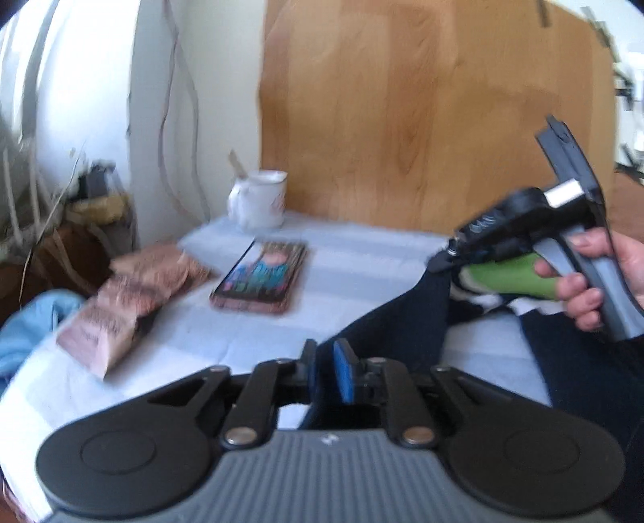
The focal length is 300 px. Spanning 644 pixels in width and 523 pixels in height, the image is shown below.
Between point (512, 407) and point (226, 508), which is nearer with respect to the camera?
point (226, 508)

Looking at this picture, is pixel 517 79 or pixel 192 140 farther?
pixel 192 140

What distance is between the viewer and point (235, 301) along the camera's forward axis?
283 mm

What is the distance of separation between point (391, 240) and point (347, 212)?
0.124 meters

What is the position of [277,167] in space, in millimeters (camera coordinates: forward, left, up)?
(556, 101, 215)

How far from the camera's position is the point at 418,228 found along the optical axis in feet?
1.842

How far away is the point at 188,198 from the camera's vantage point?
0.595 metres

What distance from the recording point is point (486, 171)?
0.493 m

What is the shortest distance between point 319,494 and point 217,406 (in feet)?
0.154

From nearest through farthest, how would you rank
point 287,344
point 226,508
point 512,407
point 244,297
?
point 226,508, point 512,407, point 287,344, point 244,297

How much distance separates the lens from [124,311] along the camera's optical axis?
22.5 centimetres

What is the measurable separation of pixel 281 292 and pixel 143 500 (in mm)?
269

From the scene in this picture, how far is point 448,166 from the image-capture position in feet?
1.656

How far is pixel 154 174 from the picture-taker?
0.499 m

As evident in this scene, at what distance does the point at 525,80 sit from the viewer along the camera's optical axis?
386 mm

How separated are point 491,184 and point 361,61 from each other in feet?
1.102

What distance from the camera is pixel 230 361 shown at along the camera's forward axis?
22.4 cm

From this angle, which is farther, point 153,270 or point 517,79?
point 517,79

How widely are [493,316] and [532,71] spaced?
1.607ft

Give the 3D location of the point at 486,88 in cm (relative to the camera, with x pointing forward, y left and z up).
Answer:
(41.4, -28.7, 34.6)

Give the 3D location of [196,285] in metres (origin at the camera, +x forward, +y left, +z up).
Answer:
(0.310, 0.148, -0.009)

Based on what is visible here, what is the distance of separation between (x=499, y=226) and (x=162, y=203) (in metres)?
0.596

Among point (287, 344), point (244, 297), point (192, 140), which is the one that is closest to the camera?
point (287, 344)
